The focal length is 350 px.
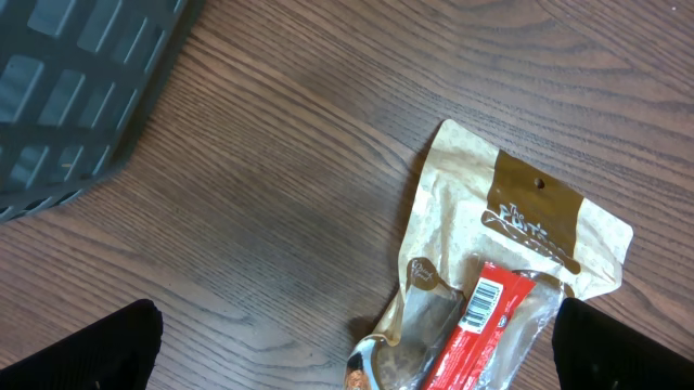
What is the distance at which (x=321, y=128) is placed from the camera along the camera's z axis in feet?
0.801

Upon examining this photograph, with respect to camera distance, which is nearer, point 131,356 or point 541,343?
point 131,356

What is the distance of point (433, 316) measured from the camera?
238mm

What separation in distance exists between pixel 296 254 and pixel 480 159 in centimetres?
14.3

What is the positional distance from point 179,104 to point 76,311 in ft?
0.572

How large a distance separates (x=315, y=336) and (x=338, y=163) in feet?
0.421

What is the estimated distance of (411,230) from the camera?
230 mm

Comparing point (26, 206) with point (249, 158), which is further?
point (249, 158)

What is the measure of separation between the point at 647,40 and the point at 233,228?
31.2cm

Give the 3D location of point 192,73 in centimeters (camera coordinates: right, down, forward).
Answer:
(-10.8, -8.5, 24.2)

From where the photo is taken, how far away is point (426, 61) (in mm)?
239

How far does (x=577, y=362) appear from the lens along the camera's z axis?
8.2 cm

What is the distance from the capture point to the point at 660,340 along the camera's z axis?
25.3 cm

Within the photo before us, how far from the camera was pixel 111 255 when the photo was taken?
256 mm

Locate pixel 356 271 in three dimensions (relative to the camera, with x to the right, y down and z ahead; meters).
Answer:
(0.006, 0.054, 0.253)

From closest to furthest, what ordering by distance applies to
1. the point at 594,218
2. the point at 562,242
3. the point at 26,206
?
the point at 26,206 < the point at 562,242 < the point at 594,218

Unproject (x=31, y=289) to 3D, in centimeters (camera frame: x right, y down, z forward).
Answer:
(-23.6, 7.0, 26.0)

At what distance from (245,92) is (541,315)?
244mm

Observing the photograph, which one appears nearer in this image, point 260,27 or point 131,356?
point 131,356

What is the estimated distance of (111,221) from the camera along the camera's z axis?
0.254 metres

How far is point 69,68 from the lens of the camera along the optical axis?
0.466ft

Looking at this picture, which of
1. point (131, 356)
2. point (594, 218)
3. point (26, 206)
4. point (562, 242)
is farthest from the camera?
point (594, 218)

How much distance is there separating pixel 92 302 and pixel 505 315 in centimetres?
28.9
